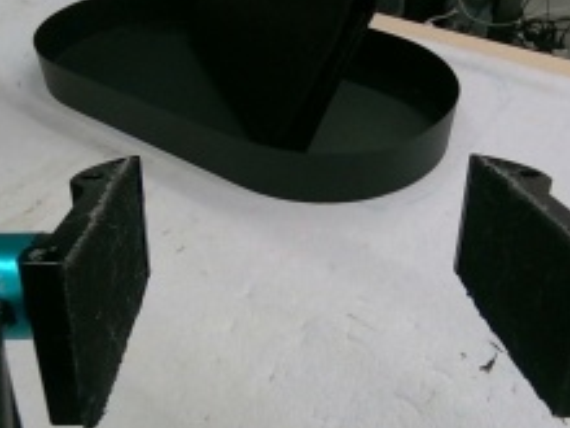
Q1. Nearer to camera: the spot at pixel (130, 9), or the tray @ (229, 162)?
(A) the tray @ (229, 162)
(B) the spot at pixel (130, 9)
A1. (A)

Q2. From where the camera stands, is the spot at pixel (558, 81) or the spot at pixel (252, 302) closer?
(A) the spot at pixel (558, 81)
(B) the spot at pixel (252, 302)
A2. (B)

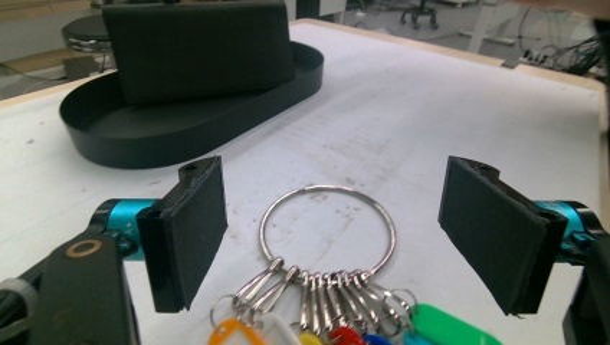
Q3. Nearer to camera: the spot at pixel (174, 291), or the spot at pixel (230, 161)?
(A) the spot at pixel (174, 291)
(B) the spot at pixel (230, 161)
A3. (A)

Q4. From where the camera stands, is the spot at pixel (213, 153) or the spot at pixel (543, 38) closer?
(A) the spot at pixel (213, 153)
(B) the spot at pixel (543, 38)
A4. (A)

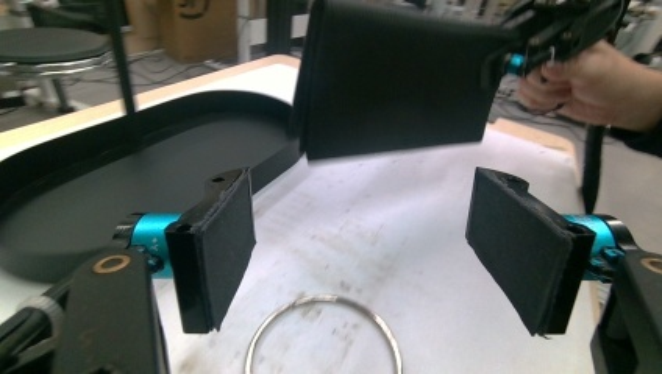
Q5. Nearer to camera: the wallet @ (395, 77), or the spot at pixel (489, 50)?
(A) the wallet @ (395, 77)
(B) the spot at pixel (489, 50)
A5. (A)

Q6. From where the camera stands, is the spot at pixel (403, 240) or the spot at pixel (199, 239) closer?
(A) the spot at pixel (199, 239)
(B) the spot at pixel (403, 240)
A6. (A)

